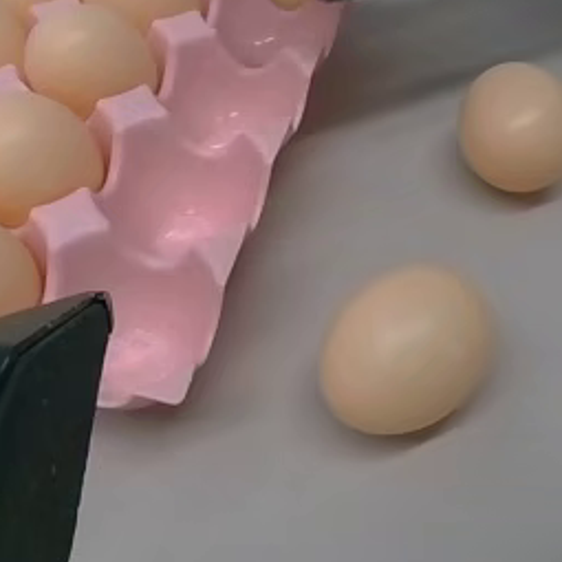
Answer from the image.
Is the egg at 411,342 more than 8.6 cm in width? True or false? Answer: False
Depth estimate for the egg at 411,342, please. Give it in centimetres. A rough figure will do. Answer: About 20 cm
